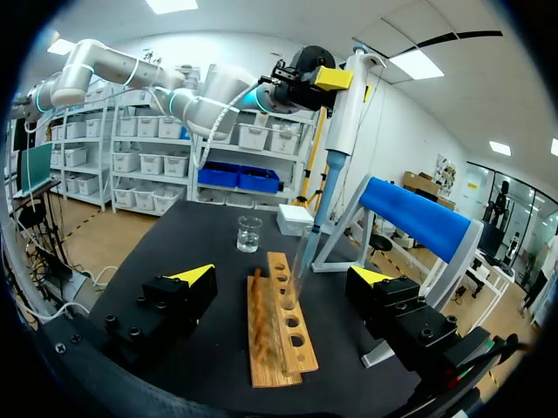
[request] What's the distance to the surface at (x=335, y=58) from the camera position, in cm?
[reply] I'd estimate 200 cm.
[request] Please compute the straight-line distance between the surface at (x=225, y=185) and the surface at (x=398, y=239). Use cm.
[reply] My estimate is 264 cm.
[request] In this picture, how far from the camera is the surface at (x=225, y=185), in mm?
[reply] I'd say 1801 mm.
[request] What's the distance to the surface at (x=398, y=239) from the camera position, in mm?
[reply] I'd say 2485 mm.
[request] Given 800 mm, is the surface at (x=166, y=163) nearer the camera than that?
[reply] no
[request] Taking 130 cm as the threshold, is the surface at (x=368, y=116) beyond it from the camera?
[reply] yes
